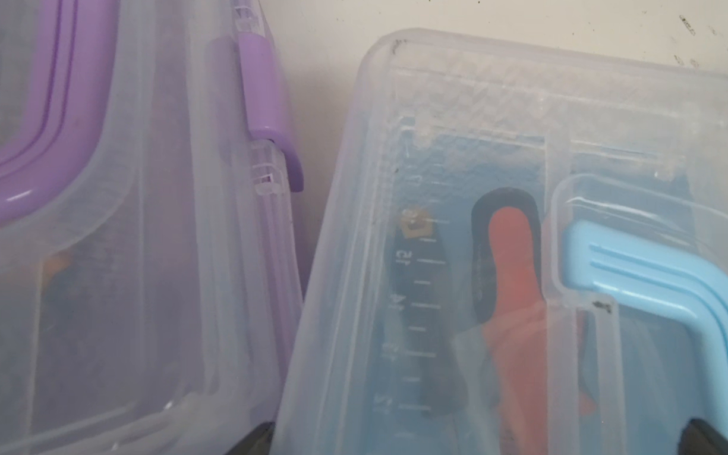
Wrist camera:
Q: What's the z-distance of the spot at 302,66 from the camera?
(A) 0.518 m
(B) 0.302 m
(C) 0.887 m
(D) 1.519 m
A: (B) 0.302 m
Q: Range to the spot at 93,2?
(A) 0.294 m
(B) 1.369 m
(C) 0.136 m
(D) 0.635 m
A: (C) 0.136 m
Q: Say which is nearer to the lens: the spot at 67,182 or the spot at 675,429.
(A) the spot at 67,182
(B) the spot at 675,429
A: (A) the spot at 67,182
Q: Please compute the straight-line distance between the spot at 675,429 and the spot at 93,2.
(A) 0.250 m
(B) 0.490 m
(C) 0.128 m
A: (A) 0.250 m
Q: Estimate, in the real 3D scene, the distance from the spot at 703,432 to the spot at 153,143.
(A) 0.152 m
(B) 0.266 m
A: (A) 0.152 m
